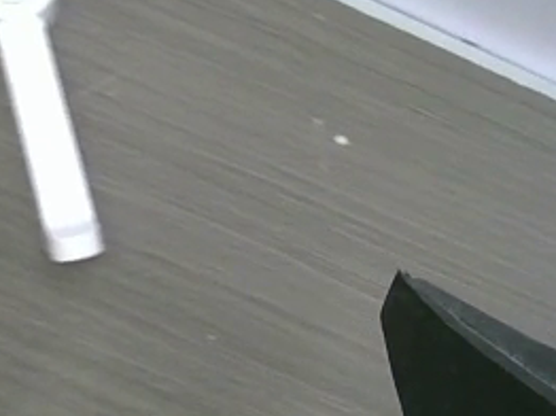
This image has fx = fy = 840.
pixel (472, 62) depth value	61.8 cm.
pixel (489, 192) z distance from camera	57.9 cm.
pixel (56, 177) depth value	47.1 cm.
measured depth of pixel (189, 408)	46.7 cm.
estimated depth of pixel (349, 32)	59.7 cm.
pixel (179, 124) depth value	53.2 cm.
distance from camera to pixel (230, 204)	52.0 cm.
